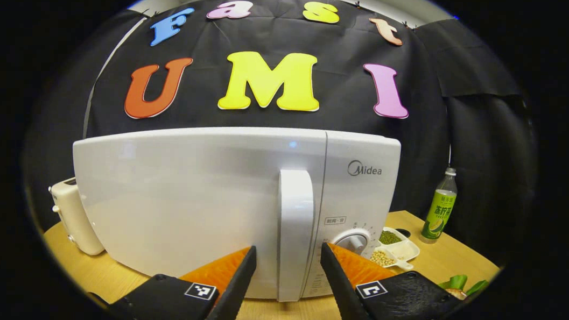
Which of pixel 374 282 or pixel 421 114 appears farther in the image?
pixel 421 114

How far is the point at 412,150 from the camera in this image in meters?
0.542

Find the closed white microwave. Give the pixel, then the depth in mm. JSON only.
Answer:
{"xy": [188, 202], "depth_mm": 119}

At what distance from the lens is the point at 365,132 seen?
1.716 ft

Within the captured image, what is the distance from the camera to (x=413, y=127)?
540 millimetres

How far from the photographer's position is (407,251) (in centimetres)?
24.0

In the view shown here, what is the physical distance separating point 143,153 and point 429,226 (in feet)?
1.669

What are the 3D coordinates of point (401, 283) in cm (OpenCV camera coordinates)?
(6.1, 7.1, 5.0)

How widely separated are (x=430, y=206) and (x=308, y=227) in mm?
375

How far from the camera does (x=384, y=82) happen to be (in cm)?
51.9

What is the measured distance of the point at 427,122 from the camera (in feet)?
1.785

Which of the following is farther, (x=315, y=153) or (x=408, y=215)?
(x=408, y=215)

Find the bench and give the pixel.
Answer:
(447, 258)

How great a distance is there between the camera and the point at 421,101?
0.539 m

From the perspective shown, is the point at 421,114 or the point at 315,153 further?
the point at 421,114

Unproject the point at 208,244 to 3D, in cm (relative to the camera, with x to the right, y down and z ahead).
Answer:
(-6.9, 8.3, 12.5)

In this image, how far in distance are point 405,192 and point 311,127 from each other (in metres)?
0.459

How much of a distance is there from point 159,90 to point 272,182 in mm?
652

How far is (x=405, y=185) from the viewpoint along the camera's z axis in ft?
1.761
